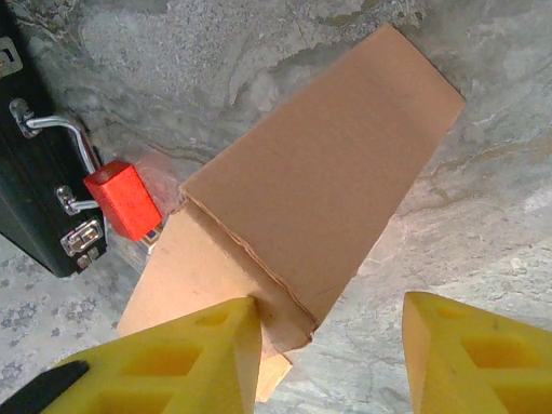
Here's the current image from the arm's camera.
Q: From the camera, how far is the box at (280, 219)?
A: In camera coordinates, the box at (280, 219) has a depth of 9.1 centimetres.
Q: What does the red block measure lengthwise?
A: A ruler laid along the red block would read about 6.6 centimetres.
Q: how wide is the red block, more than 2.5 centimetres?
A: yes
